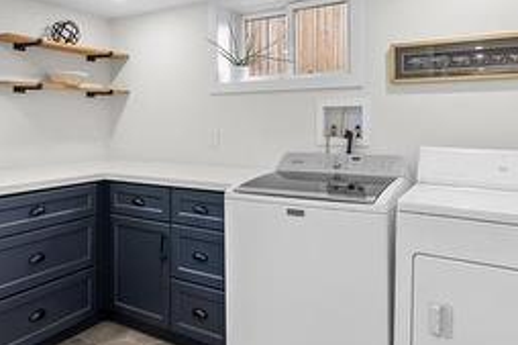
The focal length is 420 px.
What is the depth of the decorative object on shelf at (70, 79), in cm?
295.8
